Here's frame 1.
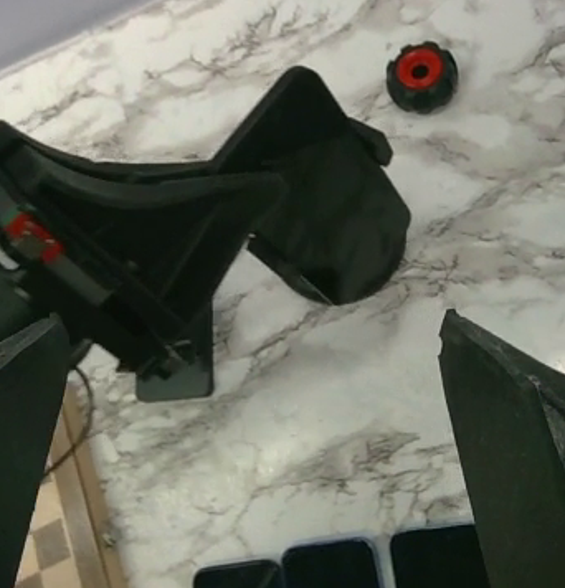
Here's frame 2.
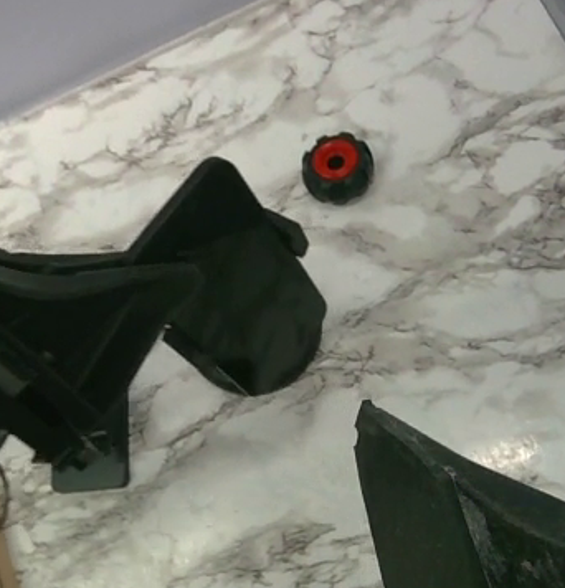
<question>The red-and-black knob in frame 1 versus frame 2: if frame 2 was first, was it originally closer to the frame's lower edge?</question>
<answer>yes</answer>
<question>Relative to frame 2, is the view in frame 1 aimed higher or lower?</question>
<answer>lower</answer>
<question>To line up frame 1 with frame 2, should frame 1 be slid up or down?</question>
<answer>down</answer>
